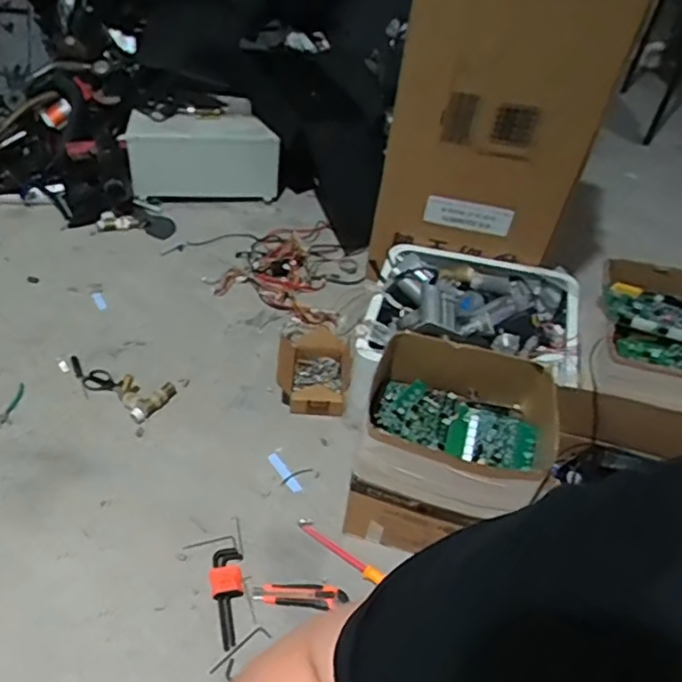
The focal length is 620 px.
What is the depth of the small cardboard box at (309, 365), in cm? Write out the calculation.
Edge pixels: (313, 326), (313, 415)
True span ≈ 19.6 cm
Apparent span = 415 − 326 = 89 px
Distance = focal length × true span / apparent span = 620 × 19.6 / 89 = 136.5 cm
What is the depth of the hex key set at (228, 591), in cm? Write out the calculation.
Edge pixels: (223, 547), (229, 651)
True span ≈ 17.8 cm
Apparent span = √((229 − 223)² + (651 − 547)²) = 104 px
Distance = focal length × true span / apparent span = 620 × 17.8 / 104 = 106.1 cm
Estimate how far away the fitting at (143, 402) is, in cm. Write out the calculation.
Edge pixels: (117, 391), (177, 391)
True span ≈ 13.0 cm
Apparent span = 177 − 117 = 60 px
Distance = focal length × true span / apparent span = 620 × 13.0 / 60 = 134.3 cm
